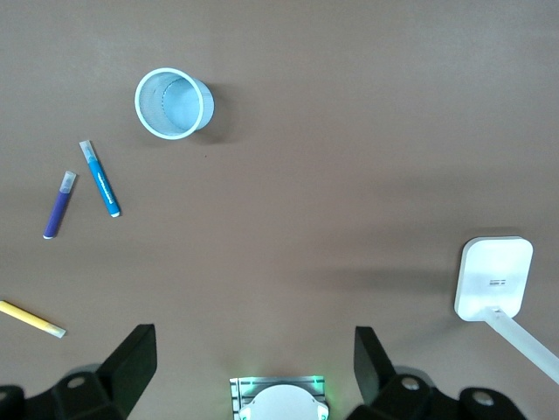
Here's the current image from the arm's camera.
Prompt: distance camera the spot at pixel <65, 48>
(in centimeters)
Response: ~50.9 cm

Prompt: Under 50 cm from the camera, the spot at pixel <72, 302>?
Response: nope

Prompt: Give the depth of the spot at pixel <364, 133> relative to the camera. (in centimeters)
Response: ~54.9 cm

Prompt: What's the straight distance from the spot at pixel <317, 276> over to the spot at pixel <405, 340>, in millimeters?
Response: ~233 mm

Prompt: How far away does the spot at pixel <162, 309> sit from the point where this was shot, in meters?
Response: ~0.648 m

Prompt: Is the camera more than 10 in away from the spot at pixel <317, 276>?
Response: yep

